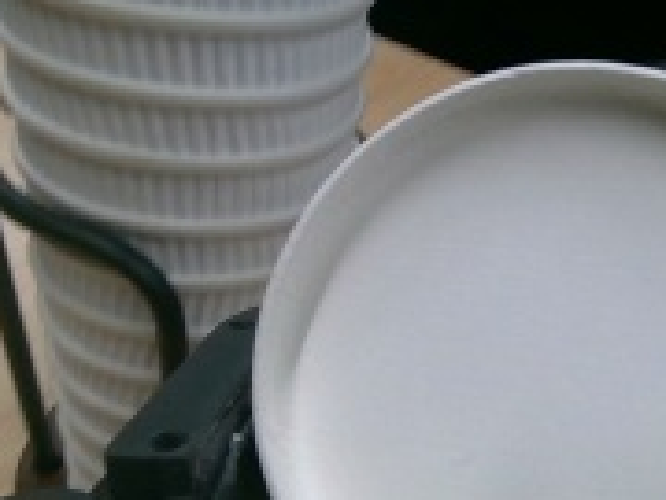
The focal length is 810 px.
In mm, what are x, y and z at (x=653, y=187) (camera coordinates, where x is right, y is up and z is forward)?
(31, 6, 75)

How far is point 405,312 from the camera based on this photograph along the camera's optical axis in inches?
3.13

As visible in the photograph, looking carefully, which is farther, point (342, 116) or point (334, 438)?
point (342, 116)

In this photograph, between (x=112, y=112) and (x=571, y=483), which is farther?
(x=112, y=112)

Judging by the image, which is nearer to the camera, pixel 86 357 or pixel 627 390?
pixel 627 390

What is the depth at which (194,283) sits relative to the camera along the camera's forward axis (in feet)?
0.61

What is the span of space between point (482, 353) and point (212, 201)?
109 millimetres

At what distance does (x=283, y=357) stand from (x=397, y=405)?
0.040ft

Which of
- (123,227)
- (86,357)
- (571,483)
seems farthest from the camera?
(86,357)

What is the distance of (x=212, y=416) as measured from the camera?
76 mm

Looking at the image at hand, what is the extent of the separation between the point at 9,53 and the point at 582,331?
14.1cm

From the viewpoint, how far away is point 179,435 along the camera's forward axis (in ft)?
0.24

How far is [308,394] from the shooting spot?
0.08 meters

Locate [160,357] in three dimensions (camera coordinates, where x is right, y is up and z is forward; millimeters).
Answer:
(-37, -24, 189)

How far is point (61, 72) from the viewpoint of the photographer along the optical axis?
16.5 cm

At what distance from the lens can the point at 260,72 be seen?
164 mm

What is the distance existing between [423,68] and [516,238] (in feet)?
1.79

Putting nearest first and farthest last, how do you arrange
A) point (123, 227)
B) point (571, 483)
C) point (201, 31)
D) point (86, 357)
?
point (571, 483), point (201, 31), point (123, 227), point (86, 357)

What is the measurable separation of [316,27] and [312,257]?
0.315ft

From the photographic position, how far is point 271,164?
0.574 feet

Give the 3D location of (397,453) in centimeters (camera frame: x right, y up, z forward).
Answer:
(0.6, -2.0, 7.7)

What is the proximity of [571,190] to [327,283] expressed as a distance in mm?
26

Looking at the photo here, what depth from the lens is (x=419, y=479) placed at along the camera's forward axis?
0.249 ft
